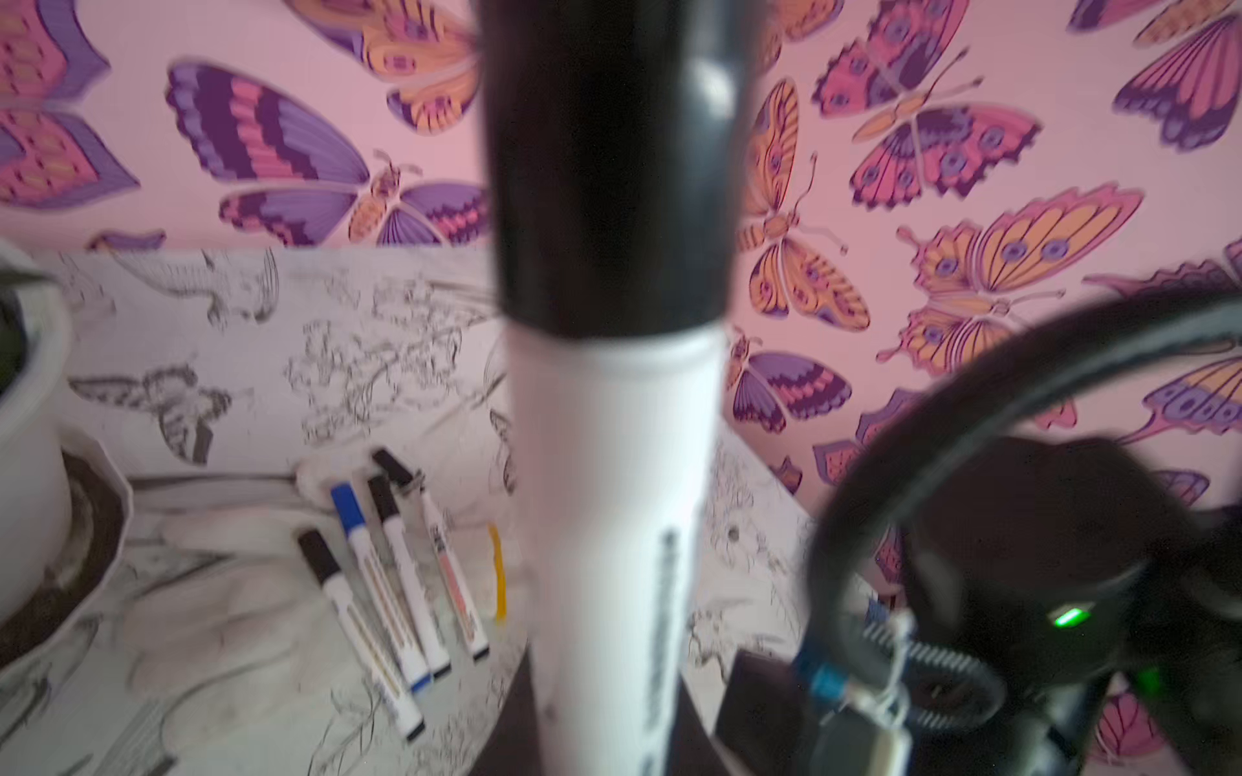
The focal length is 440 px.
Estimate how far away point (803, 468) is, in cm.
68.0
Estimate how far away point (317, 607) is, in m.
0.272
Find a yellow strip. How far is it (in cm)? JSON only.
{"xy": [498, 553], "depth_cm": 35.0}
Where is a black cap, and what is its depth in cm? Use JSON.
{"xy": [316, 553], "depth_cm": 28.2}
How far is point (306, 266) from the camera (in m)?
0.445
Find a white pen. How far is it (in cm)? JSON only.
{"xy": [407, 718], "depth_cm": 25.6}
